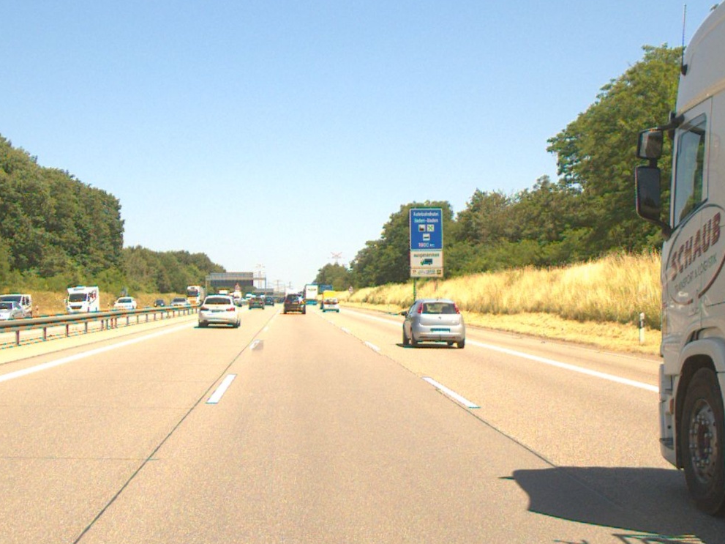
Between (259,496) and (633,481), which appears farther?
(633,481)

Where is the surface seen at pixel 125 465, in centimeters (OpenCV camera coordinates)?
(-215, 167, 1064)

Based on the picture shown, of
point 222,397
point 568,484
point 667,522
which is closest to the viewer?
point 667,522

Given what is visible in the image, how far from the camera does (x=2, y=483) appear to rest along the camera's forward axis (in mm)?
9481

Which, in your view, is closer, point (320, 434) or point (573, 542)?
point (573, 542)

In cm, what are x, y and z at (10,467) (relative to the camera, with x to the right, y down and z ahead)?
(-312, 165, 1035)

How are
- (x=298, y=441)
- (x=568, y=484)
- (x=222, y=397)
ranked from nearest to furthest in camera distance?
(x=568, y=484) → (x=298, y=441) → (x=222, y=397)

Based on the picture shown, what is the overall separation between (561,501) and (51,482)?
408 centimetres

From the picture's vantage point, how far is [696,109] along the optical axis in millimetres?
8547

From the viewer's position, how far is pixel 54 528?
7.72 meters

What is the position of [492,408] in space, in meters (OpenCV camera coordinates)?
(1.82, 1.83, 16.63)

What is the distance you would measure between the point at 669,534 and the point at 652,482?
241cm

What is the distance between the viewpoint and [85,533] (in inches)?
297

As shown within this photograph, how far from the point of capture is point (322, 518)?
8.25 meters

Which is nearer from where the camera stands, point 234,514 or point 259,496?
point 234,514

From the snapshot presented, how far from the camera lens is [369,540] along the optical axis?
7565mm

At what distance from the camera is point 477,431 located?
45.0ft

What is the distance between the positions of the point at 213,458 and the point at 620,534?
14.7 feet

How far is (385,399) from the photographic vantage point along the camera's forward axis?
17.8 metres

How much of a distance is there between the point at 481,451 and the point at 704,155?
4.42 meters

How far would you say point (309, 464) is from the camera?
10.9 meters

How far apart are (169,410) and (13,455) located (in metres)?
4.49

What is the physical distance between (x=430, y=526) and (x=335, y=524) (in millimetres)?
646
